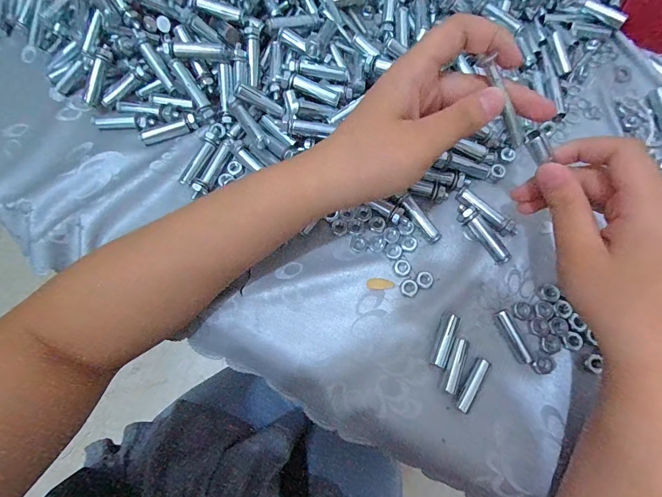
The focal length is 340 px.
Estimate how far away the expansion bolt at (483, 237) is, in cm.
27.2
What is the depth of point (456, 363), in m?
0.243
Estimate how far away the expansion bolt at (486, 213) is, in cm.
27.7
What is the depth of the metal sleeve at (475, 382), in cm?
24.3
